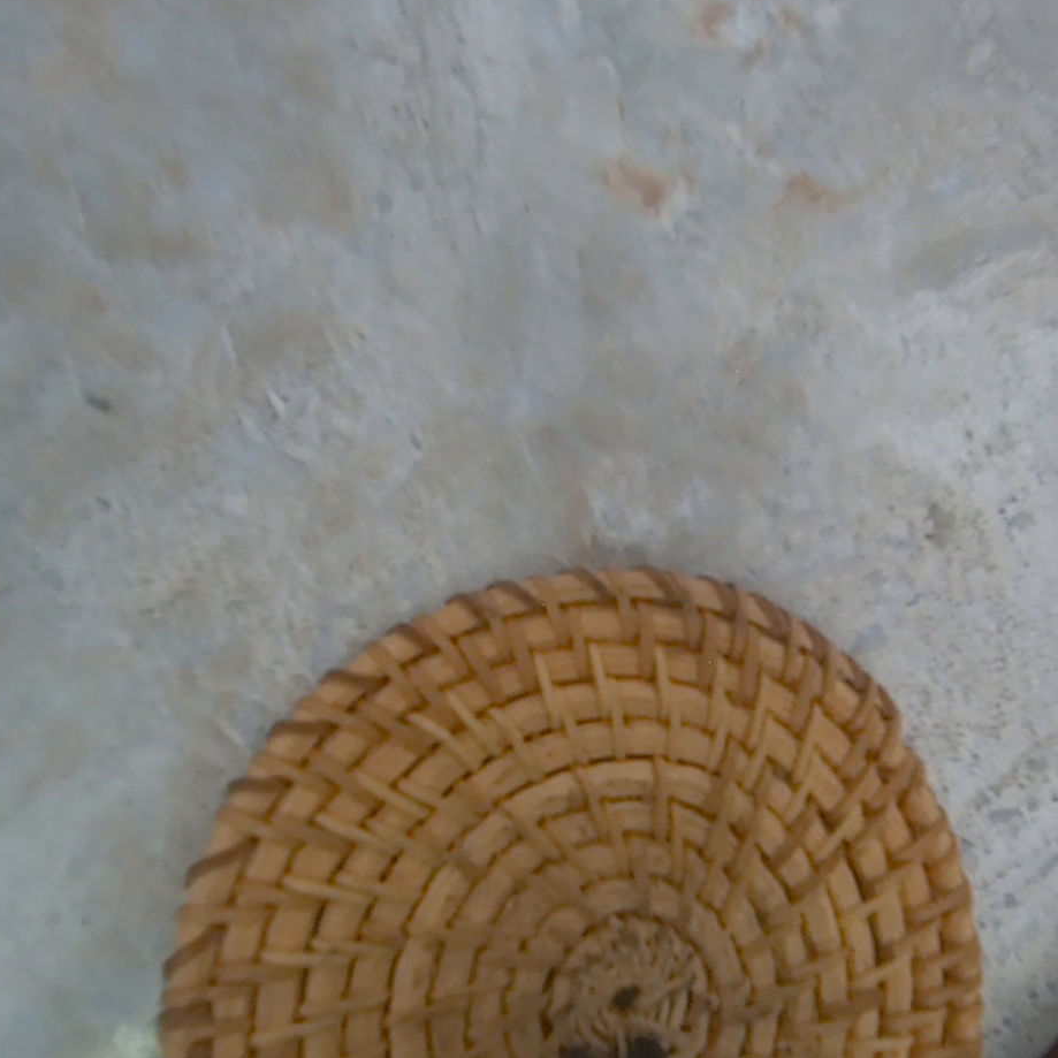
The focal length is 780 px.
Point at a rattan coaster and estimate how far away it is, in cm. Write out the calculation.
Pixel: (588, 821)
Edge pixels: (179, 944), (976, 944)
Size in the image = 976 − 179 = 797 px
Actual size ≈ 10.2 cm
Depth = focal length × actual size ÷ size in the image = 780 × 10.2 ÷ 797 = 10.0 cm
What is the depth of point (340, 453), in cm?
9.8
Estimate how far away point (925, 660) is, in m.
0.112
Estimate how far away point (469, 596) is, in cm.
9.8
